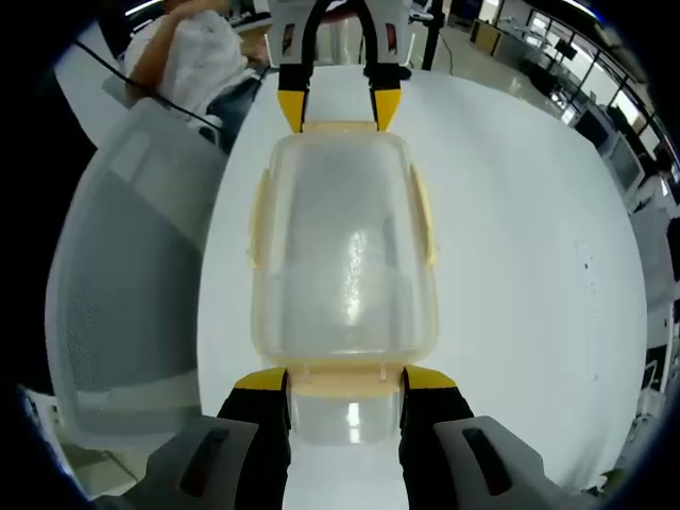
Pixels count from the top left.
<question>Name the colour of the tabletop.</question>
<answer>The tabletop is white.</answer>
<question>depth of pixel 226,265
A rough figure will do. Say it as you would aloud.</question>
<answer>twenty-three centimetres</answer>
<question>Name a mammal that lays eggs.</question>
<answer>The platypus is a mammal that lays eggs.</answer>
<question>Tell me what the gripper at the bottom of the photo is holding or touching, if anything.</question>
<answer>Its fingers are at the near end of a clear plastic container, around the pale yellow clip.</answer>
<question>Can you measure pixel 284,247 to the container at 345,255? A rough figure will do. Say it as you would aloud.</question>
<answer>five centimetres</answer>
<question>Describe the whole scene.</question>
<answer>A clear plastic container with pale yellow clips sits on a table, with gripper fingers at its near and far ends. A grey perforated basket is on the left, and a person in a light top is partly visible behind it. The background looks like an office with desks and large windows.</answer>
